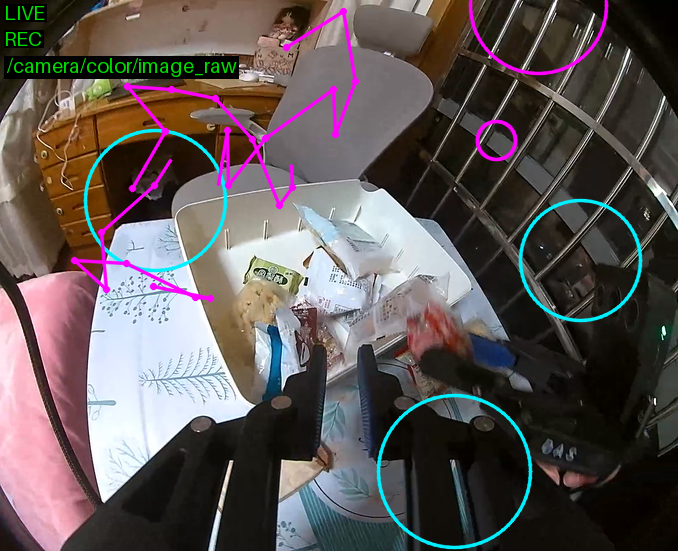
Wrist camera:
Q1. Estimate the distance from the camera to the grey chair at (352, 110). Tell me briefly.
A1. It's 60.1cm away.

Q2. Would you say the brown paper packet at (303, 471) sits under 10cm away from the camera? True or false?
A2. False

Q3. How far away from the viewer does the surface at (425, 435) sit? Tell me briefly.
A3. Around 6.5cm.

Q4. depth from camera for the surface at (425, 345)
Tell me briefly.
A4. 13.7cm.

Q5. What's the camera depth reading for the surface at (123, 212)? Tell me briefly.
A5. Maybe 88.7cm.

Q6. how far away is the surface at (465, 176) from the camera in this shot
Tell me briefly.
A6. It's 62.5cm away.

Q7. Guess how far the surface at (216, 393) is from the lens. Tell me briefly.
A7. I'd say 23.8cm.

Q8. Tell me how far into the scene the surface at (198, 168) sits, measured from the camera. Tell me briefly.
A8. Roughly 120.1cm from the viewpoint.

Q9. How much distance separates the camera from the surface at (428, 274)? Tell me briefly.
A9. Somewhere near 38.4cm.

